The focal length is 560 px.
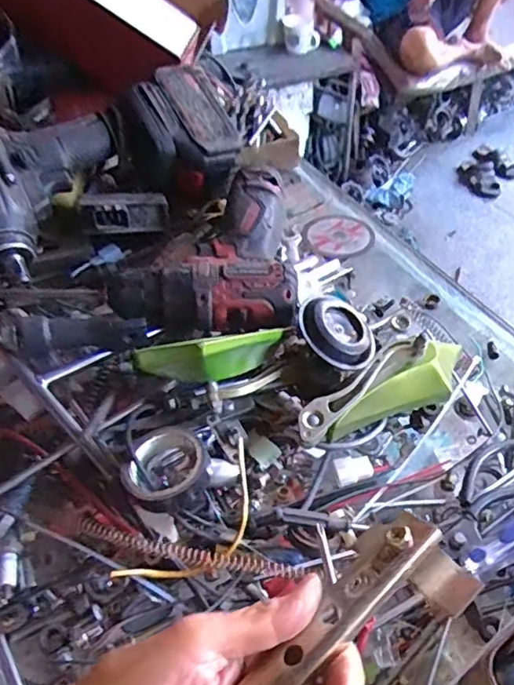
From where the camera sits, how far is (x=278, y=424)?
1.395 ft

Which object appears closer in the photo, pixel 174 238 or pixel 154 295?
pixel 154 295

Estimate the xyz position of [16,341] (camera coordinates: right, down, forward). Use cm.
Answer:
(-16.9, 0.5, 43.5)

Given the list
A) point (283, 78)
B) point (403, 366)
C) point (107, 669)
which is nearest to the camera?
point (107, 669)

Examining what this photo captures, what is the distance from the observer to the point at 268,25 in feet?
6.991

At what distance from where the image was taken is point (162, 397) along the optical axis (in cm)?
42.4

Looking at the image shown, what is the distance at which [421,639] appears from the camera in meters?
0.323

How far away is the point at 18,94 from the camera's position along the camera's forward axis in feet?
2.363

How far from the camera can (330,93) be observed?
220.0cm

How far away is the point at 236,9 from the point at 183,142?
1874 mm

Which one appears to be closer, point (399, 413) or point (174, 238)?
point (399, 413)

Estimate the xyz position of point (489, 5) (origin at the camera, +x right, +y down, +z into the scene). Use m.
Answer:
(0.955, -1.331, 2.413)

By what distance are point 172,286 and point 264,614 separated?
273mm

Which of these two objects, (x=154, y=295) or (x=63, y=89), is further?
(x=63, y=89)

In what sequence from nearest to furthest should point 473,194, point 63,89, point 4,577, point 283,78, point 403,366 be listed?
1. point 4,577
2. point 403,366
3. point 63,89
4. point 283,78
5. point 473,194

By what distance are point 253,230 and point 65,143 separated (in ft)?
0.628

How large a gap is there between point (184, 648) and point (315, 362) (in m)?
0.273

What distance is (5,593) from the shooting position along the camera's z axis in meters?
0.361

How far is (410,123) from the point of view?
8.399 feet

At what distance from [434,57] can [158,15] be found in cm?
188.0

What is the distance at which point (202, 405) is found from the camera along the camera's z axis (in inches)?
16.59

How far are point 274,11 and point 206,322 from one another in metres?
1.995

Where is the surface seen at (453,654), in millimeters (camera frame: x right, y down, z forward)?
(126, 200, 319)
